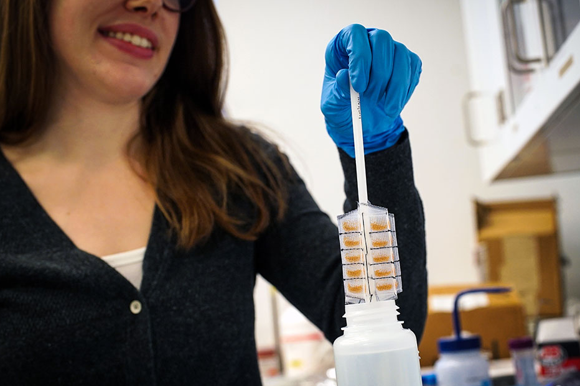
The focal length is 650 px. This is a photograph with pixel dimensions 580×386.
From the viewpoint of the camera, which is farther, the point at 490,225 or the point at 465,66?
the point at 490,225

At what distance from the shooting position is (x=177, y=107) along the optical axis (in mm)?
1123

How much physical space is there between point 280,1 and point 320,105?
51cm

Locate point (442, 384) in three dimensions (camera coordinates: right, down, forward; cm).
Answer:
(28, 36, 121)

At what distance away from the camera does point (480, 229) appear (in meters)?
2.62

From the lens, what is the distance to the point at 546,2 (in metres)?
1.25

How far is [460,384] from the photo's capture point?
1183 mm

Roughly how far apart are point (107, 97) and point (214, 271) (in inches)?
12.5

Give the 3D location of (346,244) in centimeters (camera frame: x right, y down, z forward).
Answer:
(4, 4, 47)

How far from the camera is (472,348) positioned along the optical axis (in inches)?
47.5

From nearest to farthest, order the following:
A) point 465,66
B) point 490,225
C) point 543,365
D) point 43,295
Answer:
point 43,295 < point 543,365 < point 465,66 < point 490,225

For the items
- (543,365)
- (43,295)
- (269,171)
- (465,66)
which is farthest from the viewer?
(465,66)

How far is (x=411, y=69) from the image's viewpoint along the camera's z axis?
2.00ft

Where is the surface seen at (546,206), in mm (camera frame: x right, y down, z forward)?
(1047, 56, 2636)

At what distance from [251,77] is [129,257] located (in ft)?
4.91

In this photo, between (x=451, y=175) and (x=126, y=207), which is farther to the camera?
(x=451, y=175)

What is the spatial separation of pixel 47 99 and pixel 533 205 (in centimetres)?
213

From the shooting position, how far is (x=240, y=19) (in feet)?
5.14

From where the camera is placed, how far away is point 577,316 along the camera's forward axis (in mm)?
2328

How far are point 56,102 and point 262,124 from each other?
340mm

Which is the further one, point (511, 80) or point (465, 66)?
point (465, 66)

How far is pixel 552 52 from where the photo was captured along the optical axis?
121 cm

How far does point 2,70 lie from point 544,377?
1.30m
